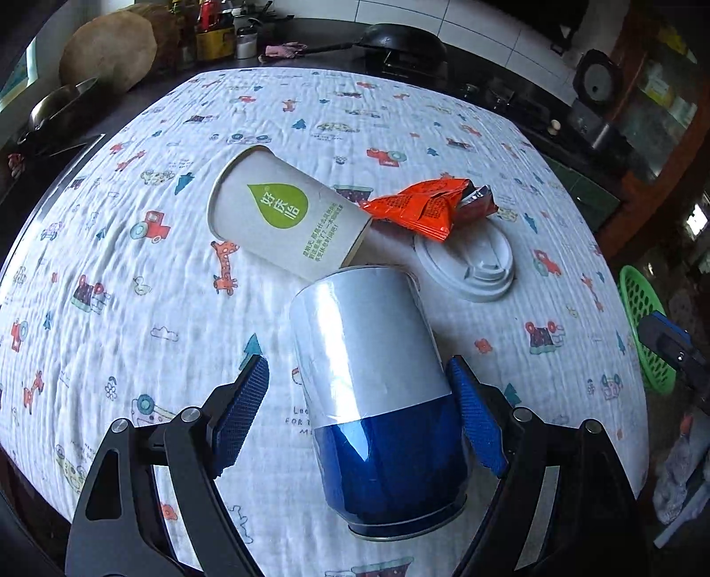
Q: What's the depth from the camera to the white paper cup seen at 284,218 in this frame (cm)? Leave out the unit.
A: 13.4
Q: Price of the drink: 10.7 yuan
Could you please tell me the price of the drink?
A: The drink costs 10.7 yuan.
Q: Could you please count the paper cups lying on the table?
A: There is one paper cup on the table.
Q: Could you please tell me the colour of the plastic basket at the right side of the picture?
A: Bright green
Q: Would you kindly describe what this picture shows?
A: A gripper is reaching towards a blue and silver can on a patterned cloth, with a paper cup, a plastic lid and a crumpled wrapper nearby and a kitchen counter behind.
